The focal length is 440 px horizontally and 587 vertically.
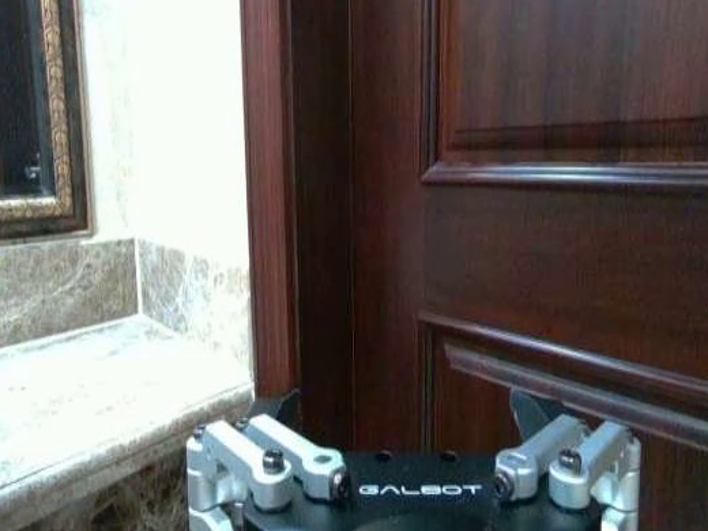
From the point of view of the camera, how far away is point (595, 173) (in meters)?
0.408

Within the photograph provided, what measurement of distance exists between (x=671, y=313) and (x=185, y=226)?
2.214ft

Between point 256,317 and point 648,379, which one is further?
point 256,317

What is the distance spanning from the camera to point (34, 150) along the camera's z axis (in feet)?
2.446

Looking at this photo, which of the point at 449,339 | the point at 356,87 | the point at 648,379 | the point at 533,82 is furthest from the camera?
the point at 356,87

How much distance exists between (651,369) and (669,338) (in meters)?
0.027

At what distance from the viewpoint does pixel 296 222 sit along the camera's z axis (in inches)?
22.34

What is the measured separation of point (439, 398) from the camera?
1.837 feet

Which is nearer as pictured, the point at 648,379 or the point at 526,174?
the point at 648,379

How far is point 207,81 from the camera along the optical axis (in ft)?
2.219

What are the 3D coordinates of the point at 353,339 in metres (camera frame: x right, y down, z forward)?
(-0.001, 0.080, 0.650)

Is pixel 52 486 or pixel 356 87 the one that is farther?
pixel 356 87

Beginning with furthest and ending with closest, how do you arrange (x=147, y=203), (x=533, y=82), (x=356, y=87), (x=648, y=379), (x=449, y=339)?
1. (x=147, y=203)
2. (x=356, y=87)
3. (x=449, y=339)
4. (x=533, y=82)
5. (x=648, y=379)

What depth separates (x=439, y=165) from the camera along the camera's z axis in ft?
1.737

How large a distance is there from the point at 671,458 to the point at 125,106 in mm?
918

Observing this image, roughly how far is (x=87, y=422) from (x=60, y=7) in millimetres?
515

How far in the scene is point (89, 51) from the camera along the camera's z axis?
79.3 centimetres

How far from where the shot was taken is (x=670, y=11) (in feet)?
1.164

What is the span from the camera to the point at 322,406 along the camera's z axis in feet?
2.038

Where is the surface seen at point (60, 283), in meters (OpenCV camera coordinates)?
(-0.493, 0.023, 0.781)

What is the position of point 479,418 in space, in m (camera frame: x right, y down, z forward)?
(0.149, 0.136, 0.521)

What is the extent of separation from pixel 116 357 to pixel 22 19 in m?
0.420

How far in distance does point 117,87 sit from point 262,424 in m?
0.842
